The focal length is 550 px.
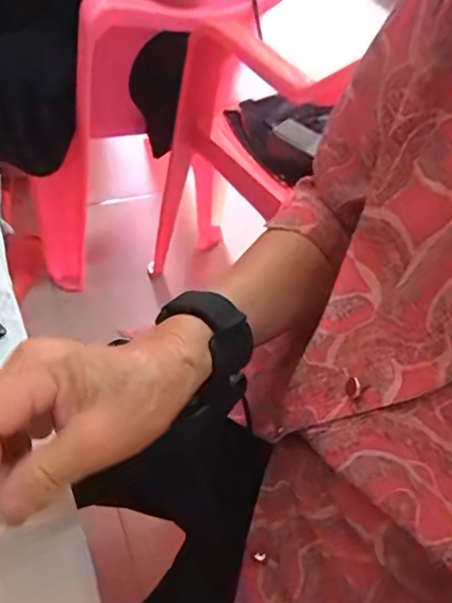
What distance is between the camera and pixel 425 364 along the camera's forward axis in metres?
0.297

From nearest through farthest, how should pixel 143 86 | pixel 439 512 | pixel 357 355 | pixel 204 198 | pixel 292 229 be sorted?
pixel 439 512, pixel 357 355, pixel 292 229, pixel 143 86, pixel 204 198

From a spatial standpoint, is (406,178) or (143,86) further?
(143,86)

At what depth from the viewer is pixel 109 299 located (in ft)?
3.643

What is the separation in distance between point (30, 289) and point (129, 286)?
21.6 centimetres

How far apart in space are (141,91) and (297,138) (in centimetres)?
23.3

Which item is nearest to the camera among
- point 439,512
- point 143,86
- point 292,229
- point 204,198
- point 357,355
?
point 439,512

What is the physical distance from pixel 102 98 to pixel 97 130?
0.169 ft

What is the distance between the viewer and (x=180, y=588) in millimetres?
476

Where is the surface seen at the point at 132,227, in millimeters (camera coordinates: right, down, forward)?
(-269, -192, 1520)

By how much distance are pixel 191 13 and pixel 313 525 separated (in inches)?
25.23

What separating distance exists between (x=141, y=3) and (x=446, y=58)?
522mm

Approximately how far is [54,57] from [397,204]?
68.2 centimetres

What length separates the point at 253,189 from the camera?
0.917m

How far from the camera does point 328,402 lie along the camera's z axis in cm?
31.9

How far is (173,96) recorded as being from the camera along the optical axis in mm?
824

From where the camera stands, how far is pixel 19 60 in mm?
786

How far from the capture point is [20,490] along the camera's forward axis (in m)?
0.232

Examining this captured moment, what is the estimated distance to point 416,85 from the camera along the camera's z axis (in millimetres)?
289

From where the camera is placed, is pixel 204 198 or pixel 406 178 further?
pixel 204 198

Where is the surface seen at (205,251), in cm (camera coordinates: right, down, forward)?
(-5.2, -9.4, 115.8)

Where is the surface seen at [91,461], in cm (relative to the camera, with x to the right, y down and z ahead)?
(-6.4, 7.6, 24.2)

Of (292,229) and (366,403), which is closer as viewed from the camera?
(366,403)
